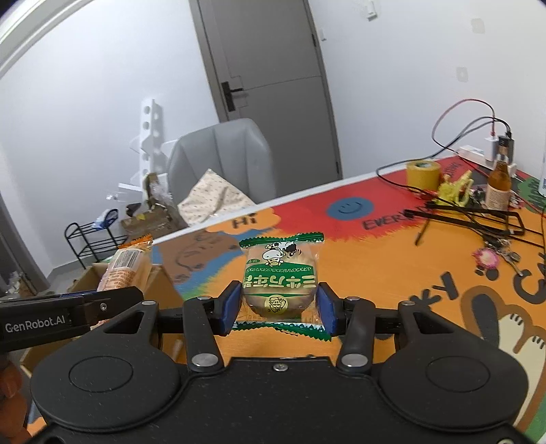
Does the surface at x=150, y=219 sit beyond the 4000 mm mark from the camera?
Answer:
No.
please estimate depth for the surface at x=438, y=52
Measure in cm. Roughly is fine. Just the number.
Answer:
63
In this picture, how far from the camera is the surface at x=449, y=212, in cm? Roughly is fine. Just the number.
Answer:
39
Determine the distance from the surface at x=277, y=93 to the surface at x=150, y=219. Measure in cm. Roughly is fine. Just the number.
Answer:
132
